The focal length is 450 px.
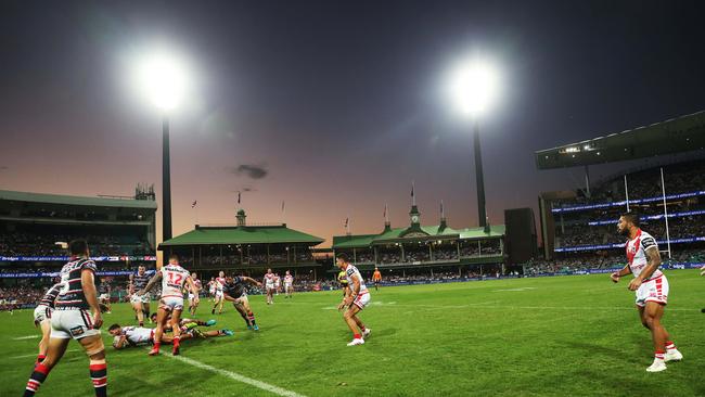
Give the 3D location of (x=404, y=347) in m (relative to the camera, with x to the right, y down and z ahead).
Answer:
(1.19, 3.44, 10.46)

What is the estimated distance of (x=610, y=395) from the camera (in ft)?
19.5

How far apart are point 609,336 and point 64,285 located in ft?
35.0

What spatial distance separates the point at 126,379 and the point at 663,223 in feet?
287

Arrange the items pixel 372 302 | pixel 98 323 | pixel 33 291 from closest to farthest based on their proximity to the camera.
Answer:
pixel 98 323
pixel 372 302
pixel 33 291

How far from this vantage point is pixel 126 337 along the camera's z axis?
12.9 meters

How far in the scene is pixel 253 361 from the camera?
9883 millimetres

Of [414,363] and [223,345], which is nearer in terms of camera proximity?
[414,363]

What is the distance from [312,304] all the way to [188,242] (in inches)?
2224

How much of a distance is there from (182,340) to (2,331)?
14.1m

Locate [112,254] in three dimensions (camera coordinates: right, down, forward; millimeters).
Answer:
(-41747, 9706, 78750)

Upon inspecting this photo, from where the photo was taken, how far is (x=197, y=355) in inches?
437

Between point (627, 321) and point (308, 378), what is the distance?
29.0ft

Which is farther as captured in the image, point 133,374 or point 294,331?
point 294,331

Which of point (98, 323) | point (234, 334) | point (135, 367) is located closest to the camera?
point (98, 323)

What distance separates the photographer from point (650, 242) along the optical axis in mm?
7523

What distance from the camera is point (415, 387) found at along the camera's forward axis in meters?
6.91

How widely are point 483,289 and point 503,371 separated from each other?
2947cm

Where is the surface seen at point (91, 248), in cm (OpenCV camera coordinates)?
(-4511, 872, 7838)

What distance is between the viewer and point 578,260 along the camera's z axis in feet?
256

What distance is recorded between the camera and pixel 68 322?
694 centimetres

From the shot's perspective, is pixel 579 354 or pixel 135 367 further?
pixel 135 367

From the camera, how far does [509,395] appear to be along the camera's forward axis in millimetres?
6211
